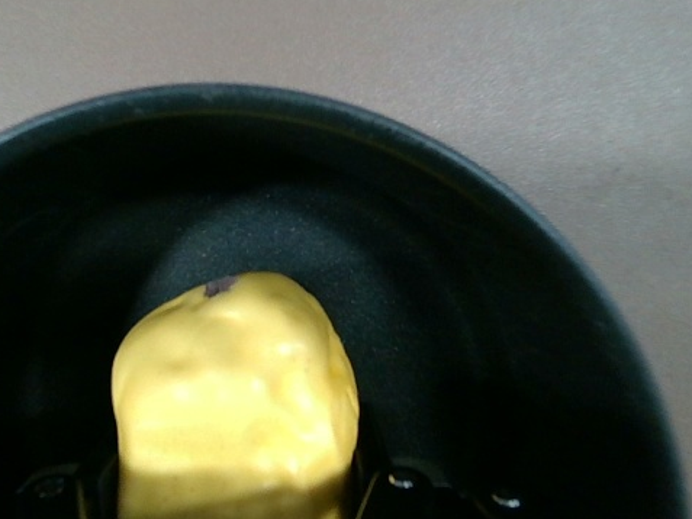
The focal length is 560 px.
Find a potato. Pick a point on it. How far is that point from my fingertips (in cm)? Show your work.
Where the fingertips would meet: pixel (247, 428), depth ≈ 16.4 cm
Potato: pixel (234, 402), depth ≈ 11.7 cm
Ahead = object depth - fingertip depth = 11.7 - 16.4 = -4.7 cm
Right of the fingertips ≈ 0.0 cm
Down from the fingertips ≈ -2.3 cm
Distance = √(ahead² + right² + down²) = √((-4.7)² + 0.0² + (-2.3)²) = 5.2 cm
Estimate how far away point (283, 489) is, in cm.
11.6
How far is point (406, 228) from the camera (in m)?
0.173
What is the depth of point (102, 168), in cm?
13.8
